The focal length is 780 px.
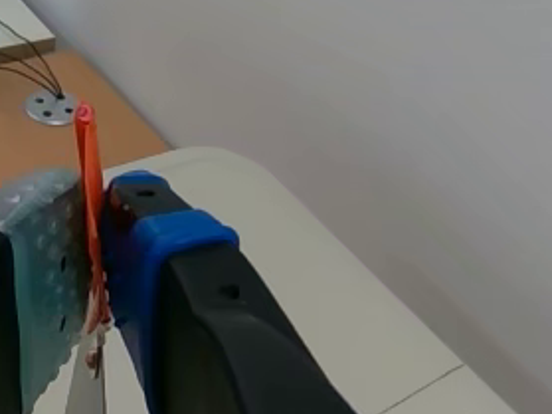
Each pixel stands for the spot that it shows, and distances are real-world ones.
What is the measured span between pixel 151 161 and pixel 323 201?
0.838 ft

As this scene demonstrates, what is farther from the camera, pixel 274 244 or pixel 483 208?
pixel 483 208

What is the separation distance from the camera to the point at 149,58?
975 mm

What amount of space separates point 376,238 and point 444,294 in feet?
0.279

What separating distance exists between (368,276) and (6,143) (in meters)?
0.521

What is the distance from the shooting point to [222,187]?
2.041 feet

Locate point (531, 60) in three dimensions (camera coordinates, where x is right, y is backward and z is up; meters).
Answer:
(0.193, -0.616, 0.112)

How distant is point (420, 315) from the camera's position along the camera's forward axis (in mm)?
774

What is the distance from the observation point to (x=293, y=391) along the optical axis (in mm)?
72

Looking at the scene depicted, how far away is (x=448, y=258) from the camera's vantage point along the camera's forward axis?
732 millimetres

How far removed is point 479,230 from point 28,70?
645 mm

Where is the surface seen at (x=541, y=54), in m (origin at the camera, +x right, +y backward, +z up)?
(0.198, -0.609, 0.115)

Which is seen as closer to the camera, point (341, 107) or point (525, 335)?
point (525, 335)

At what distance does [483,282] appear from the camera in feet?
2.329

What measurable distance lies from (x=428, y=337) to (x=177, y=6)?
1.725ft

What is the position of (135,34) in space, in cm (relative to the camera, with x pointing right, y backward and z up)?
(-18.2, -98.3, 22.3)

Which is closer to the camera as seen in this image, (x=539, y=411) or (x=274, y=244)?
(x=274, y=244)

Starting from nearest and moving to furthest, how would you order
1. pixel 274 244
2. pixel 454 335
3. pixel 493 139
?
pixel 274 244, pixel 493 139, pixel 454 335

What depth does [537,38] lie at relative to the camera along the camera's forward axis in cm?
60.7

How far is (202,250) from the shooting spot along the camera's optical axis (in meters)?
0.101

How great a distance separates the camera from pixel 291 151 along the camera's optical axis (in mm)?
840

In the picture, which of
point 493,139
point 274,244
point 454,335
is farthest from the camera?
point 454,335

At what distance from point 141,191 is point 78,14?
3.374 feet
